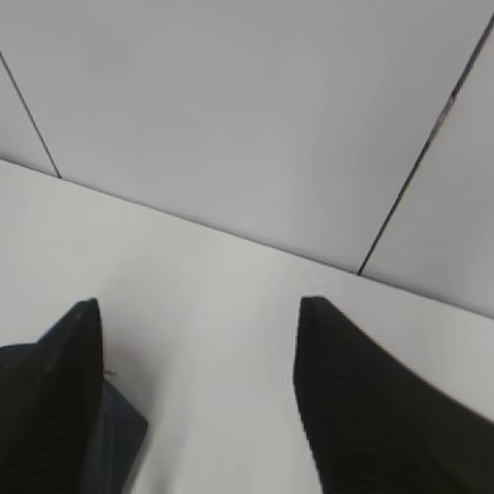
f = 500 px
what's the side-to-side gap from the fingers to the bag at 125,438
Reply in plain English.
Measured left/right from the fingertips, the bag at 125,438 sits 66 mm left.
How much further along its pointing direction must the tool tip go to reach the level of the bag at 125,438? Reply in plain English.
Projected onto the approach axis, the distance from the fingertips to the bag at 125,438 comes to 259 mm.
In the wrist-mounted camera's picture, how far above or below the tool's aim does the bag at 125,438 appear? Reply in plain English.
The TCP, moving up or down in the tool frame to center on the bag at 125,438, needs to go 309 mm down.
